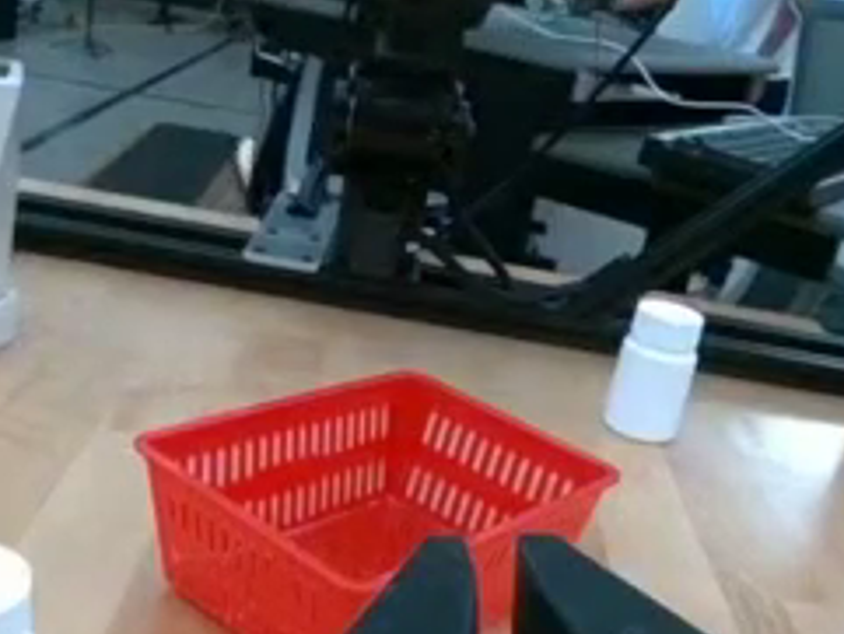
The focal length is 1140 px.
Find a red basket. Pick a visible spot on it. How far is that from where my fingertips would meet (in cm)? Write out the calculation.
Where the fingertips would meet: at (486, 570), depth ≈ 11.0 cm
Red basket: at (313, 481), depth ≈ 46.8 cm
Forward = object depth − fingertip depth = 46.8 − 11.0 = 35.8 cm
Right of the fingertips ≈ -3.8 cm
Down from the fingertips ≈ 2.6 cm
Total distance = √(forward² + right² + down²) = √(35.8² + (-3.8)² + 2.6²) = 36.1 cm
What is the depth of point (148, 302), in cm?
69.0
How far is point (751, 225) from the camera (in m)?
0.72
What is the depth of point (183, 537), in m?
0.39
